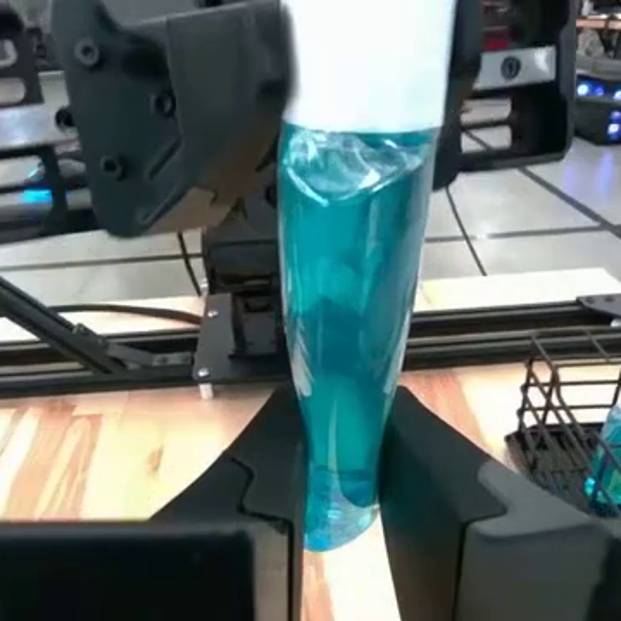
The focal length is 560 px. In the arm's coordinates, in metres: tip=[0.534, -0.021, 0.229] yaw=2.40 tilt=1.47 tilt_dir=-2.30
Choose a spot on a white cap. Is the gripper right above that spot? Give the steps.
White cap: at (368, 66)
Where the gripper would land: below the image
Gap right in the image ≈ 0.003 m
Gap up in the image ≈ -0.019 m (measured parallel to the ground, though from here the point appears above the landing spot)
Image right, in the arm's axes = (cos(yaw), sin(yaw)) = (cos(2.40), sin(2.40)) = (-0.737, 0.675)
Image up, in the arm's axes = (-sin(yaw), cos(yaw)) = (-0.675, -0.737)
Move = gap right × image right + gap up × image up = 0.003 × (-0.737, 0.675) + (-0.019) × (-0.675, -0.737) = (0.011, 0.016) m
Target = tip + move = (0.534, -0.021) + (0.011, 0.016) = (0.545, -0.005) m
Length of the move = √(0.011² + 0.016²) = 0.019 m
Lined up (within 0.02 m)? 0.019 < 0.02, so yes
